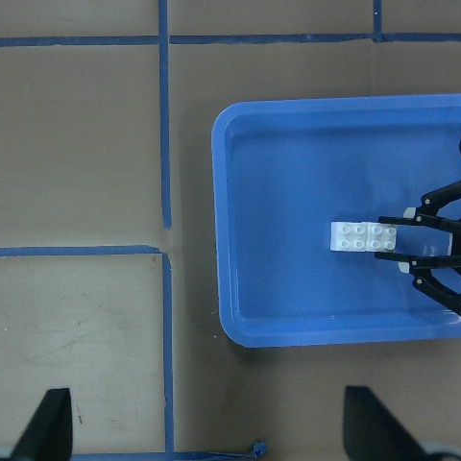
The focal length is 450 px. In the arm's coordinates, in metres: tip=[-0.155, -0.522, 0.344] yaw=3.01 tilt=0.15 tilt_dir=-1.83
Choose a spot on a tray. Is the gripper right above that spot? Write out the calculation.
Tray: at (302, 165)
Spot straight below the gripper: (183, 293)
Gap right in the picture ≈ 0.138 m
Gap up in the picture ≈ 0.143 m
Picture right, in the arm's axes = (cos(yaw), sin(yaw)) = (cos(3.01), sin(3.01)) = (-0.991, 0.131)
Picture up, in the arm's axes = (-sin(yaw), cos(yaw)) = (-0.131, -0.991)
Move = gap right × picture right + gap up × picture up = 0.138 × (-0.991, 0.131) + 0.143 × (-0.131, -0.991) = (-0.155, -0.124) m
Goal = tip + move = (-0.155, -0.522) + (-0.155, -0.124) = (-0.310, -0.646) m
Length of the move = √((-0.155)² + (-0.124)²) = 0.198 m
Lined up (within 0.02 m)? 0.198 ≥ 0.02, so no
